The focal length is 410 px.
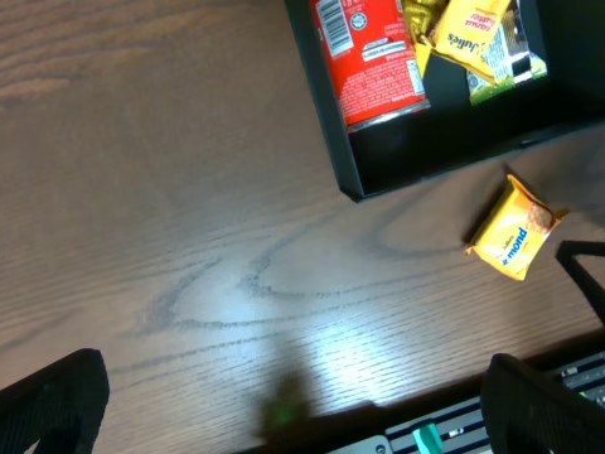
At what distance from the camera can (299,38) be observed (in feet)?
1.068

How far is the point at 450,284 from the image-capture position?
0.381 metres

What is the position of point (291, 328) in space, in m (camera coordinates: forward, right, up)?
(0.381, -0.010, -0.094)

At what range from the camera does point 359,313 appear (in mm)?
381

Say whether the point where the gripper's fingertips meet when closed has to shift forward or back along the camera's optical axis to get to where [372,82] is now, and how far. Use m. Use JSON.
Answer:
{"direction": "forward", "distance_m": 0.180}

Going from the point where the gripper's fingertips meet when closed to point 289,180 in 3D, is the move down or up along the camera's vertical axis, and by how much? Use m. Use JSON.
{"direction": "up", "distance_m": 0.074}

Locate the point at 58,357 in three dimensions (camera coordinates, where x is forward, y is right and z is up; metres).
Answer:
(0.373, -0.228, -0.122)

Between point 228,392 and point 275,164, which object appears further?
point 228,392

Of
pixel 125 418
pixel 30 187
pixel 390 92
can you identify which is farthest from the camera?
pixel 125 418

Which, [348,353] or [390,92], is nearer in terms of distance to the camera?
[390,92]

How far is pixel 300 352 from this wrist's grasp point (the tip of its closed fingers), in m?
0.302

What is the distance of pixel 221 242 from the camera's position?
36.2 centimetres

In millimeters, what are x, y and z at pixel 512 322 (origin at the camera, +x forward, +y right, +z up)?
(391, 199, -90)

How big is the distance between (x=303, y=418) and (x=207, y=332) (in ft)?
0.418

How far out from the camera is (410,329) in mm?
387

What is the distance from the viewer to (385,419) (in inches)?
15.86

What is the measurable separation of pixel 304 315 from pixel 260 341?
48 millimetres

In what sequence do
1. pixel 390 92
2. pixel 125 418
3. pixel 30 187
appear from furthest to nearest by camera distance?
pixel 125 418, pixel 30 187, pixel 390 92

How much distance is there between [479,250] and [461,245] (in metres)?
0.021

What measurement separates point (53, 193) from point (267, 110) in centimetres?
19.8

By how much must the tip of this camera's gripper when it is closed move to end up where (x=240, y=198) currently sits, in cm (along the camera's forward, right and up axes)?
(26.0, -5.1, 5.8)

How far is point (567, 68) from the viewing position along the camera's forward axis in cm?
32.1

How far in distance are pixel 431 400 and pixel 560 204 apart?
0.718ft

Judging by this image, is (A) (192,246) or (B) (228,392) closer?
(A) (192,246)

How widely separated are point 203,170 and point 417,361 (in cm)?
26.7

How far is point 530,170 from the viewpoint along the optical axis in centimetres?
36.5

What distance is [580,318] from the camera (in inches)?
15.52
